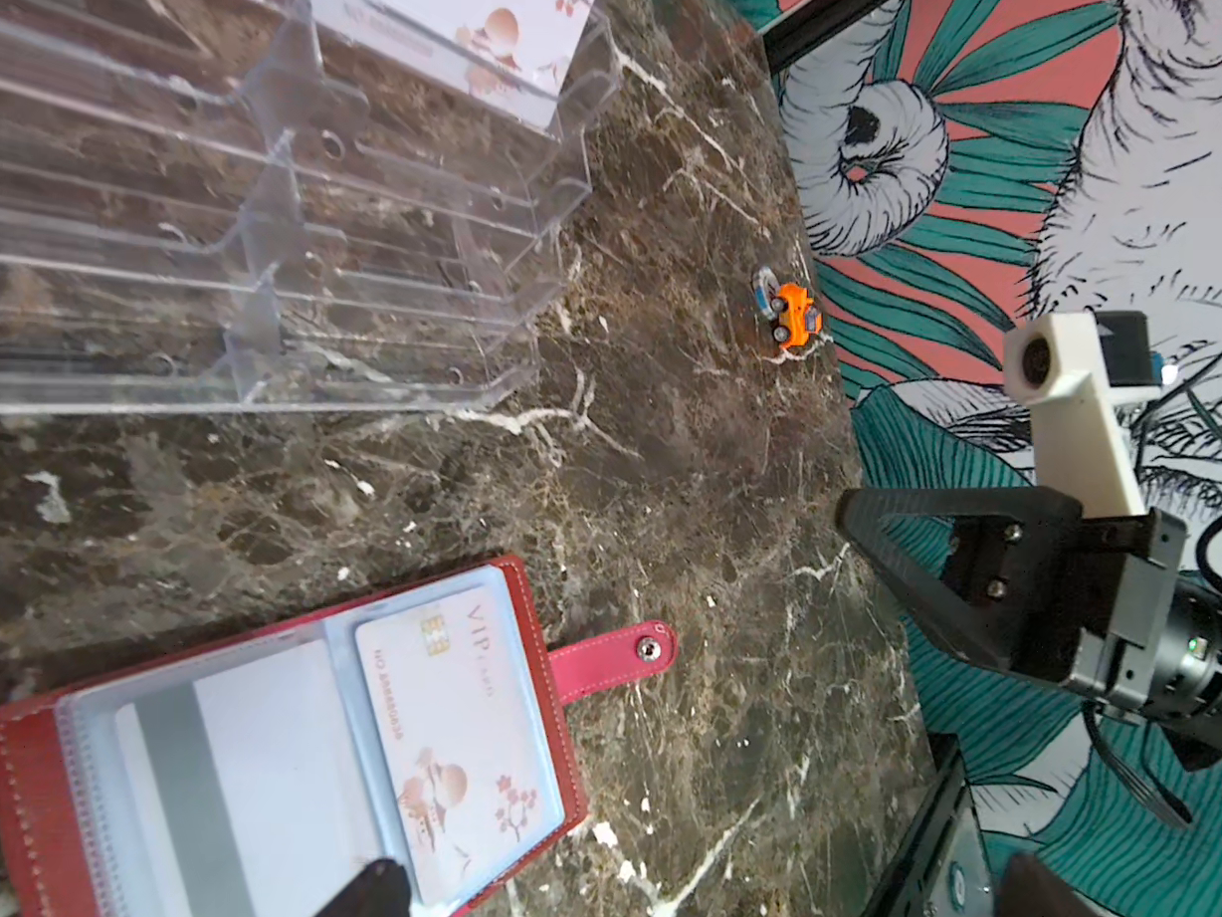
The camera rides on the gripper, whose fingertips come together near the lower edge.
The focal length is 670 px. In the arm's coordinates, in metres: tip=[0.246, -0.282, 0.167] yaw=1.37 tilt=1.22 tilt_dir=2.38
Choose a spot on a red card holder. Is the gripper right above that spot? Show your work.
Red card holder: pixel (42, 824)
Where the gripper would land: (230, 874)
Offset right in the image ≈ -0.040 m
Offset up in the image ≈ 0.009 m
Image right, in the arm's axes = (cos(yaw), sin(yaw)) = (cos(1.37), sin(1.37)) = (0.199, 0.980)
Image up, in the arm's axes = (-sin(yaw), cos(yaw)) = (-0.980, 0.199)
Move = offset right * image right + offset up * image up = -0.040 * (0.199, 0.980) + 0.009 * (-0.980, 0.199) = (-0.017, -0.037) m
Goal = tip + move = (0.246, -0.282) + (-0.017, -0.037) = (0.229, -0.319) m
Length of the move = sqrt((-0.017)^2 + (-0.037)^2) = 0.041 m
Lined up (within 0.02 m)? 0.041 >= 0.02, so no
